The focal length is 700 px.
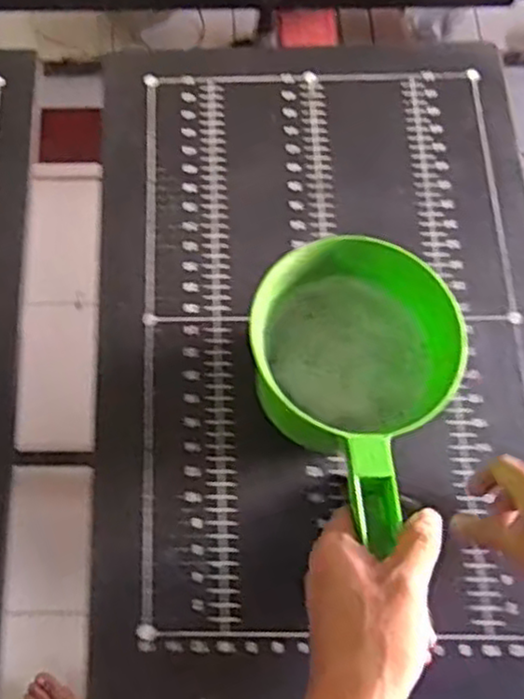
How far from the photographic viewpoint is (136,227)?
2.098 ft

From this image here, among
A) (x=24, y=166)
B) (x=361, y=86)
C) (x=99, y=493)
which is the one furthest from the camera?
(x=361, y=86)

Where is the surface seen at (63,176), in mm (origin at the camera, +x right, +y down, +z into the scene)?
(-193, -168, 646)

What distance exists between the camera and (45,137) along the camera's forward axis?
0.678m

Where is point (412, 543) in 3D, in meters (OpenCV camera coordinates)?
(0.080, 0.106, 0.421)

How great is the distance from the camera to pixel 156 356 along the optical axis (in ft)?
2.006

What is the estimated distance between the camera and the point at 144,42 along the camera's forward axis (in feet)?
5.555

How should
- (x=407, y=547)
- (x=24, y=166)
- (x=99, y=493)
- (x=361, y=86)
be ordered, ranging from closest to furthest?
(x=407, y=547) < (x=99, y=493) < (x=24, y=166) < (x=361, y=86)

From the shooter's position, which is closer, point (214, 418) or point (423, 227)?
point (214, 418)

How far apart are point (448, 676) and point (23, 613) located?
0.963 metres

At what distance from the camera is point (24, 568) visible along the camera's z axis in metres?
1.300

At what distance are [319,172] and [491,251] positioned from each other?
0.566ft

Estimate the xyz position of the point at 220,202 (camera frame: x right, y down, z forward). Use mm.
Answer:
(-41, -141, 656)

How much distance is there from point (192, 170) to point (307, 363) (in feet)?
0.776

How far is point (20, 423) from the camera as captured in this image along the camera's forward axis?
0.589m

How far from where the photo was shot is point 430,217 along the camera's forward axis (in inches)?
26.57

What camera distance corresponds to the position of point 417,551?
419 mm

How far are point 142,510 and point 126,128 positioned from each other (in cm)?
36.1

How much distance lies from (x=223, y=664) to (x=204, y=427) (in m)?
0.177

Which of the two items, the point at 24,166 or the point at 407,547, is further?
the point at 24,166

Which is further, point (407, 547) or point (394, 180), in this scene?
point (394, 180)

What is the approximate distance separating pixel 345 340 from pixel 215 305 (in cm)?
13.5

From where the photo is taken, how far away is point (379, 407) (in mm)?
535
